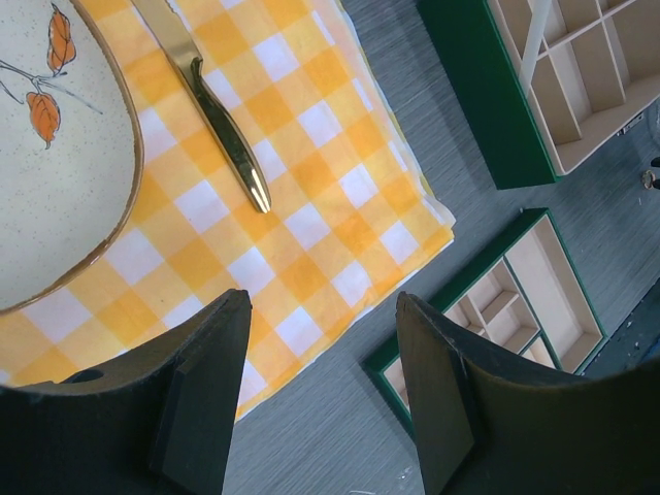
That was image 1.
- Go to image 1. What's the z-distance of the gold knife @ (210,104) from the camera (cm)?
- 25.3 cm
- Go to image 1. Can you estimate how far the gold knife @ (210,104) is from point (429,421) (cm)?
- 22.6 cm
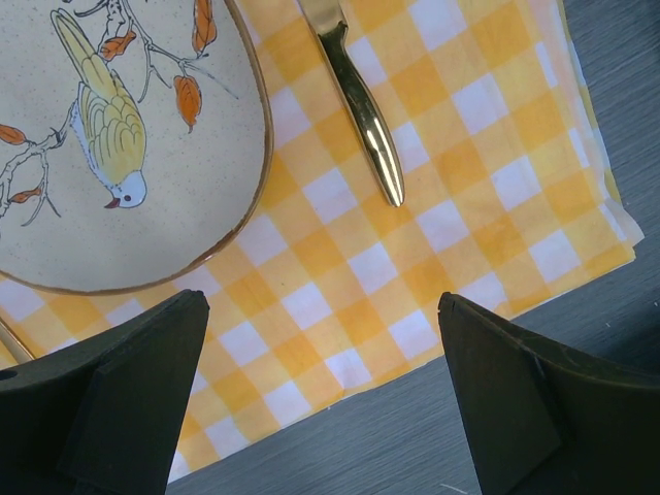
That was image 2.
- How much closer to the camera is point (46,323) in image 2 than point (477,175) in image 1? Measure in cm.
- 9.5 cm
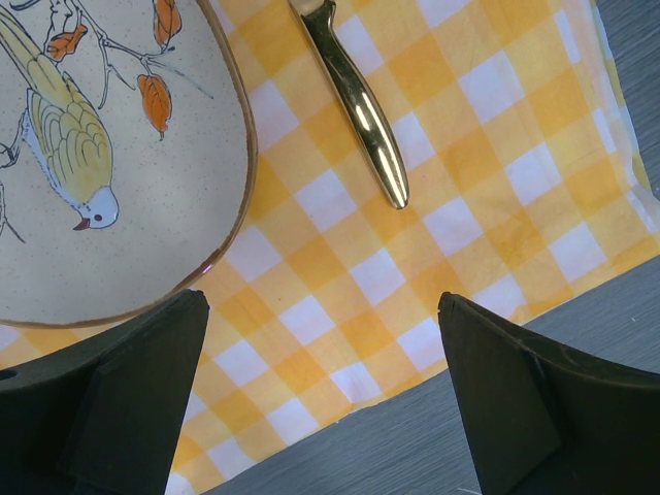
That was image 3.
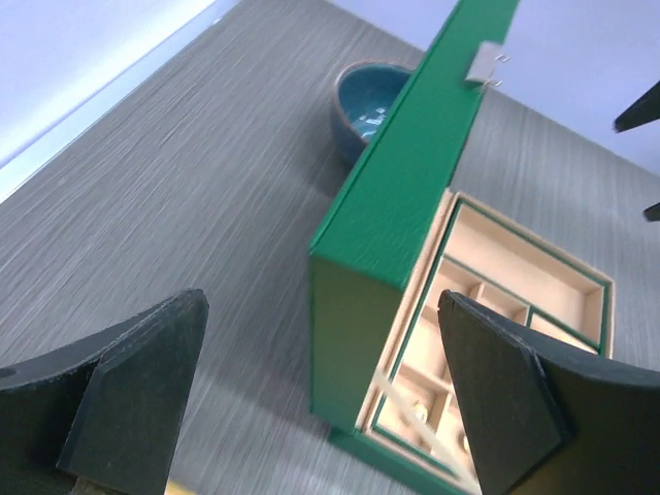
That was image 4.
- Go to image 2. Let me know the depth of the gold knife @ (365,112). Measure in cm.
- 22.8 cm
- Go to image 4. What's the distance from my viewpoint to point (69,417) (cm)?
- 7.1 cm
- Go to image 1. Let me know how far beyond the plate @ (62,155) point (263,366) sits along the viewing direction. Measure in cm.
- 5.1 cm
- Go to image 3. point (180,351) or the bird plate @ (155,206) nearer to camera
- Point (180,351)
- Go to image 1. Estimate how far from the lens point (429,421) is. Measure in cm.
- 10.4 cm
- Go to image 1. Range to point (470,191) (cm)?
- 34.9 cm
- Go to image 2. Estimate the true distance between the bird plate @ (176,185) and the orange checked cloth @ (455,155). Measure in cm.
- 16.3 cm
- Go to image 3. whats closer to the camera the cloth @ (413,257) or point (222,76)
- Point (222,76)
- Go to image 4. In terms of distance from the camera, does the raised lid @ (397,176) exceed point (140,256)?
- No
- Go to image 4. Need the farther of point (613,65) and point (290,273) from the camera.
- Point (613,65)
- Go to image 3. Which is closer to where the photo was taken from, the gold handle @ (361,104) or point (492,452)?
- Point (492,452)
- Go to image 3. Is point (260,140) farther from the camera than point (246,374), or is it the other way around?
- Point (246,374)
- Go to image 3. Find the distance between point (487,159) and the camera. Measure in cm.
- 21.2 cm
